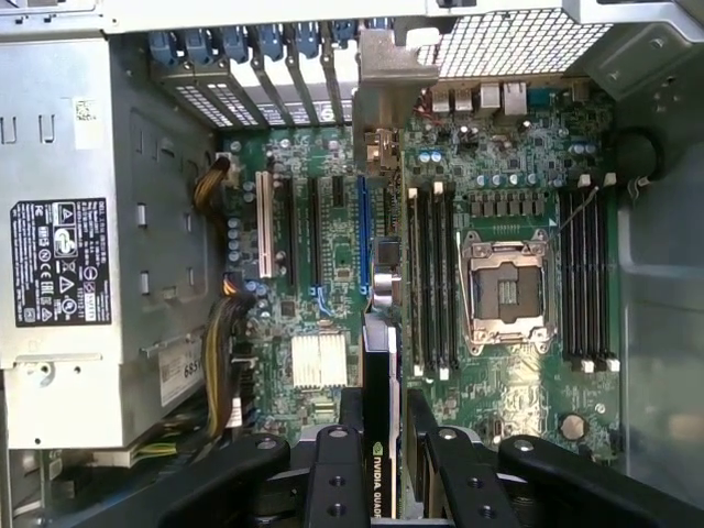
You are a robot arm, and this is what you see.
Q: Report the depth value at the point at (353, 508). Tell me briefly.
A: Maybe 8.0 cm.
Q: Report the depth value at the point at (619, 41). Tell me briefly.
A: Maybe 24.9 cm.
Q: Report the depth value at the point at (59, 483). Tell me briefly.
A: Maybe 25.2 cm.
